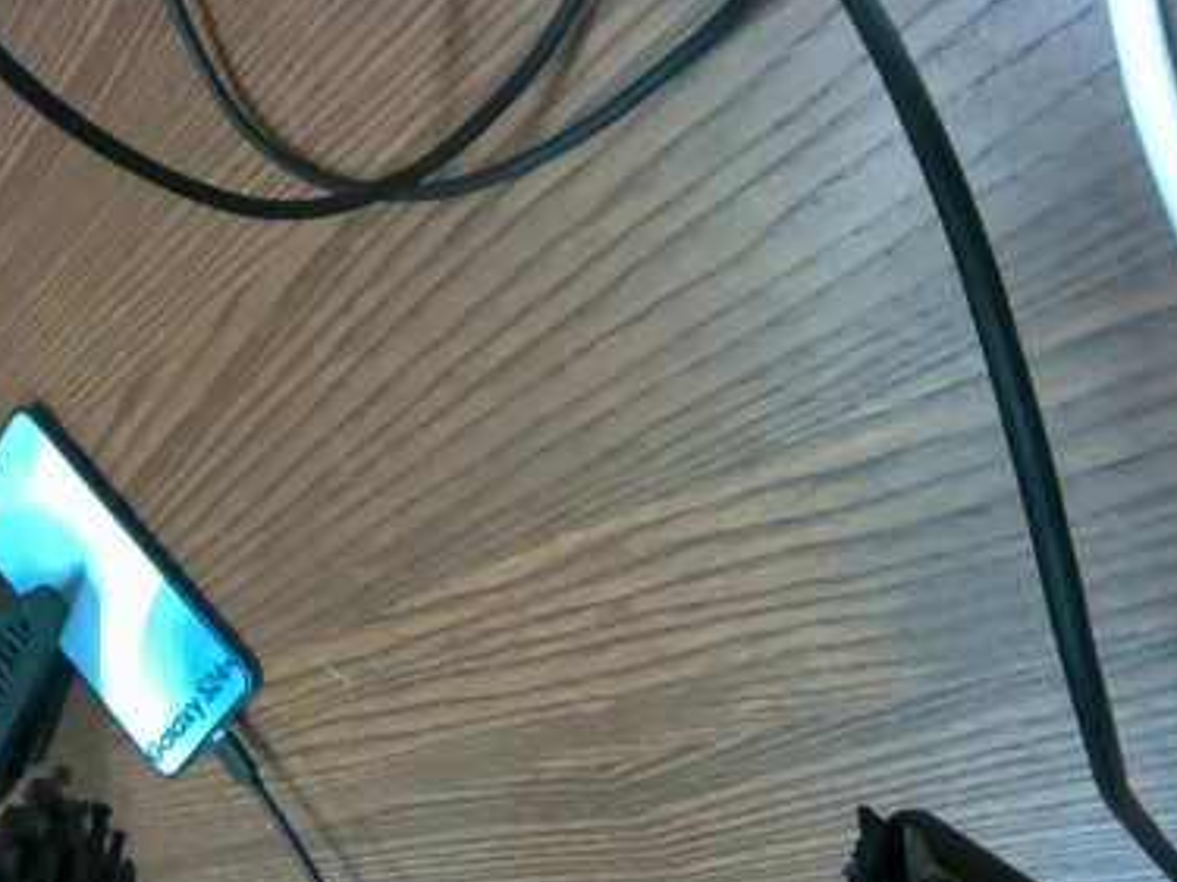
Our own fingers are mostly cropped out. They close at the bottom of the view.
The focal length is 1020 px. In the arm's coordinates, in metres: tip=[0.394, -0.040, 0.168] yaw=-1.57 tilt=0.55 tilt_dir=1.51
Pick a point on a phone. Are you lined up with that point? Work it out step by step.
Phone: at (155, 651)
Spot straight below the gripper: (917, 383)
Offset right in the image ~ -0.286 m
Offset up in the image ~ -0.164 m
Image right, in the arm's axes = (cos(yaw), sin(yaw)) = (cos(-1.57), sin(-1.57)) = (0.001, -1.000)
Image up, in the arm's axes = (-sin(yaw), cos(yaw)) = (1.000, 0.001)
Move = offset right * image right + offset up * image up = -0.286 * (0.001, -1.000) + (-0.164) * (1.000, 0.001) = (-0.164, 0.286) m
Goal = tip + move = (0.394, -0.040) + (-0.164, 0.286) = (0.230, 0.246) m
Distance to move = sqrt((-0.164)**2 + 0.286**2) = 0.330 m
Lined up (within 0.02 m)? 0.330 >= 0.02, so no
